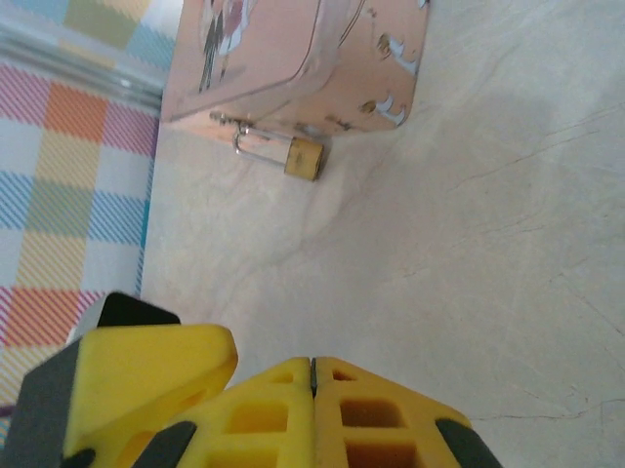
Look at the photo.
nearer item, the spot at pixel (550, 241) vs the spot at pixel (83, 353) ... the spot at pixel (83, 353)
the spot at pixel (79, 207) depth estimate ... 25.3in
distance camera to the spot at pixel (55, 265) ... 23.8in
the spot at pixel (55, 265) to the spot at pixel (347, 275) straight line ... 21.5in
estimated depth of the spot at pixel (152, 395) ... 3.2in
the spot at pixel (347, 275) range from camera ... 10.6in
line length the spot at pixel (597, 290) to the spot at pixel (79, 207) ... 27.7in
